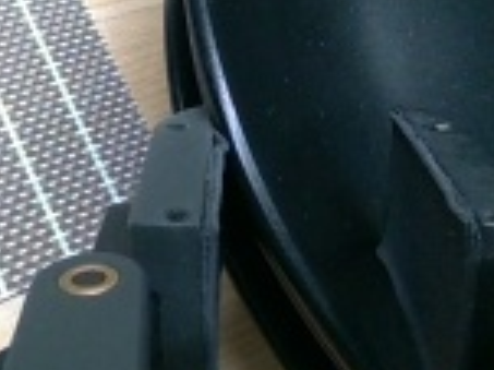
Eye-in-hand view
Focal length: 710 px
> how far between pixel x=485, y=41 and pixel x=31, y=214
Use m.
0.109 metres.
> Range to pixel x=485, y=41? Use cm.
16.5 centimetres.
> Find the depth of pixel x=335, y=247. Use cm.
10.2 centimetres.
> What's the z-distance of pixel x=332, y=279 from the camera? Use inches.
3.8 inches.
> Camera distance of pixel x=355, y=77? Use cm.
13.8 centimetres.
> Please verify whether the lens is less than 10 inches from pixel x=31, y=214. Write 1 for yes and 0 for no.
1
